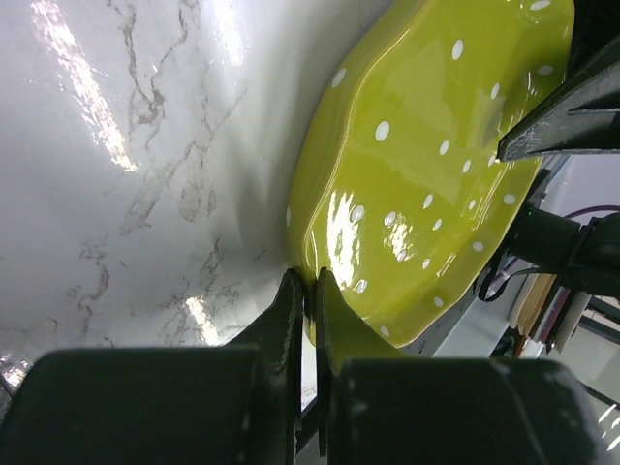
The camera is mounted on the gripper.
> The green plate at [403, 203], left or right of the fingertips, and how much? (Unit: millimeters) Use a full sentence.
For the fingers to line up with the green plate at [403, 203], the hand should shift 45 millimeters to the right.
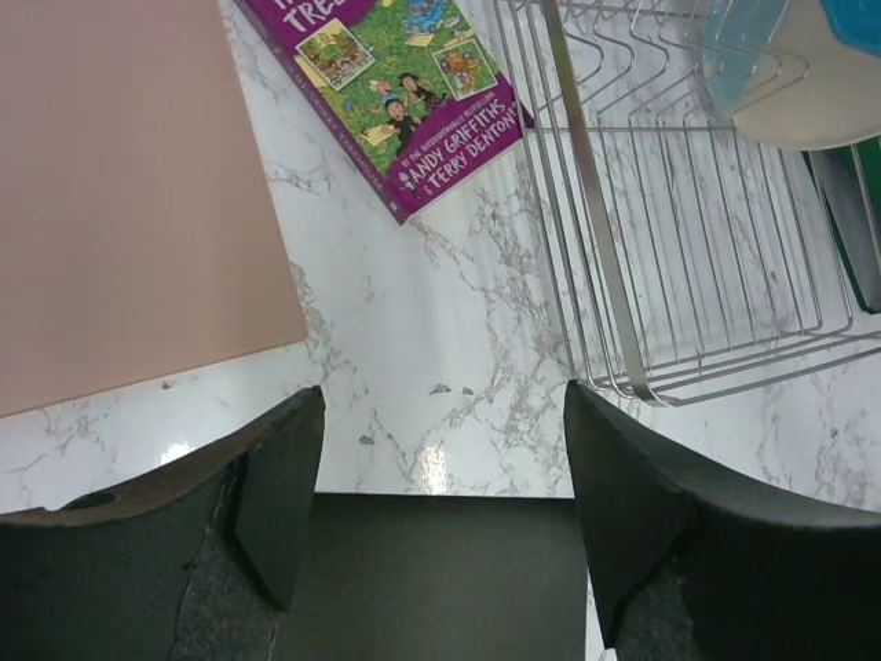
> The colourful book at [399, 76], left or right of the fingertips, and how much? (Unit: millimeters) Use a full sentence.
For the fingers to line up with the colourful book at [399, 76], the hand should shift 31 millimeters to the left.
